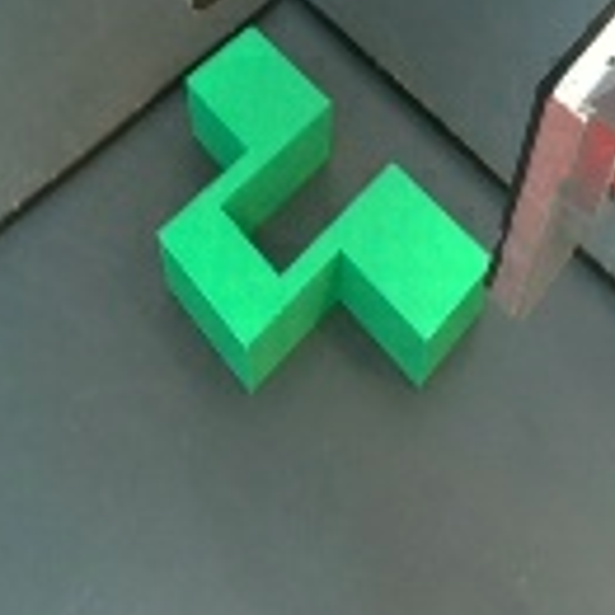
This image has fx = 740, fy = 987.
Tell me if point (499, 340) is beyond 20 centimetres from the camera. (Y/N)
Y
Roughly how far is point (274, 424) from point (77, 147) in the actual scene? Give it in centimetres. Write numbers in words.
fifteen centimetres
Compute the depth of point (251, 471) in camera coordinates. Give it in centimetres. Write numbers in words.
thirty-one centimetres
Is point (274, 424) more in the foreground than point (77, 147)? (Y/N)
Y
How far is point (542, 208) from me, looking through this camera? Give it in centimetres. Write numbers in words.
twelve centimetres
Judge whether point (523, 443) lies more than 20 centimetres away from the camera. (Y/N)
Y
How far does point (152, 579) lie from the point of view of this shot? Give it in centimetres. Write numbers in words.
twenty-nine centimetres
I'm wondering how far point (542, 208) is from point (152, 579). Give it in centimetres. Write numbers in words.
twenty-two centimetres
